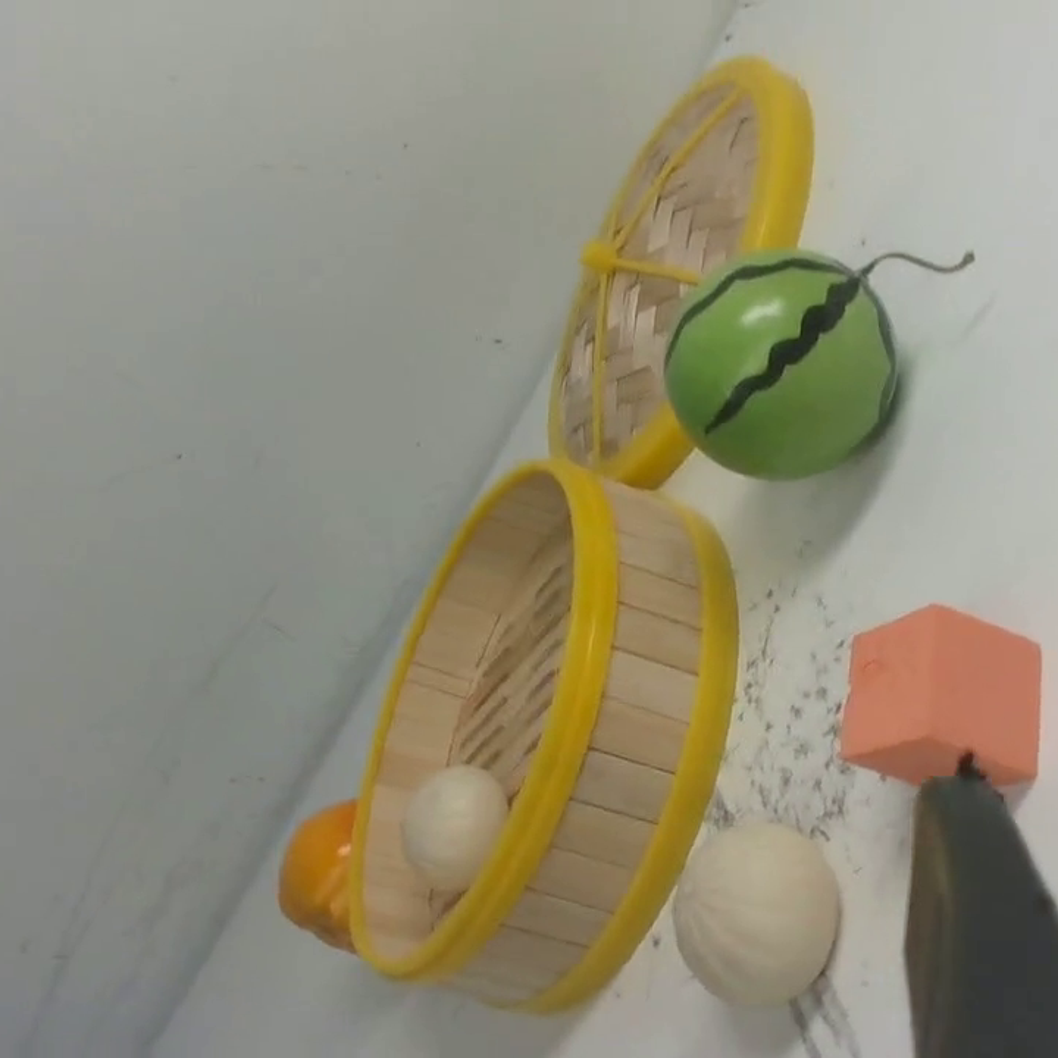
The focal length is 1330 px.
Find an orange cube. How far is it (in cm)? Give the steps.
Position in the image: (945, 670)
Edge pixels: (850, 690), (1037, 700)
Size in the image = sqrt((1037 - 850)^2 + (700 - 690)^2) = 187 px
True size ≈ 4.7 cm
Depth = focal length * true size / size in the image = 1330 * 4.7 / 187 = 33.4 cm
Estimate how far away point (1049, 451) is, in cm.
36.9
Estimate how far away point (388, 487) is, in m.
0.871
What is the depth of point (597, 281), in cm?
66.0
